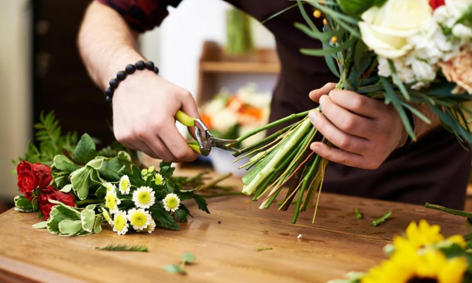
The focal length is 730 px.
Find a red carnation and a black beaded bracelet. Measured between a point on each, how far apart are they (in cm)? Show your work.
Red carnation: at (32, 177), depth ~ 86.1 cm
Black beaded bracelet: at (125, 74), depth ~ 94.5 cm
Offset across the image ~ 16.1 cm
Depth offset = 94.5 - 86.1 = 8.4 cm
Straight-line distance = sqrt(offset across the image**2 + depth offset**2) = sqrt(16.1**2 + 8.4**2) = 18.2 cm
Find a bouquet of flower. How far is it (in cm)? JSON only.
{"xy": [98, 187], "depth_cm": 87.4}
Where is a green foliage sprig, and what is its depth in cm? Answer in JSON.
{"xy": [123, 248], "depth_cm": 74.9}
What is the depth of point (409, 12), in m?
0.689
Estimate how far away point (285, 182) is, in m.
0.832
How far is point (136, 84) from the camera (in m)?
0.932
